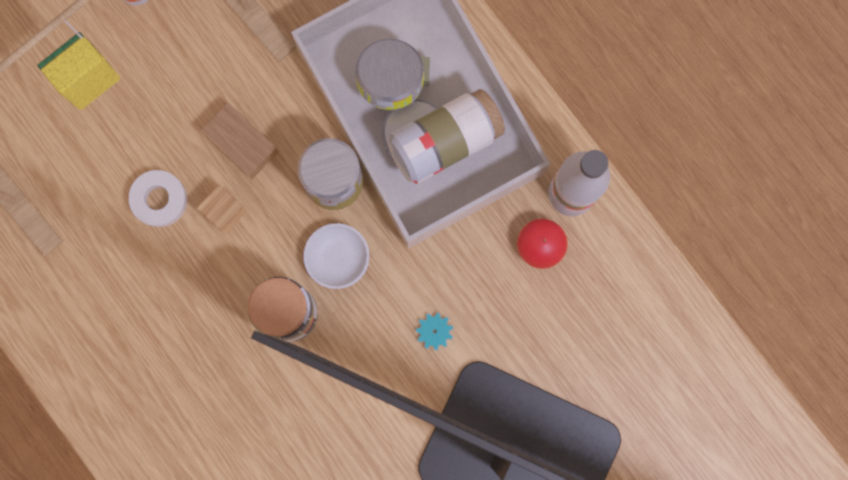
Can you tell how far the gear at (429, 333) is from the camera in feet? -> about 5.5 feet
Checking: how far is the block at (240, 141) from my camera right now in feet? -> about 5.5 feet
please estimate depth for the jar at (282, 309)
Report lengths in feet. -> about 5.1 feet
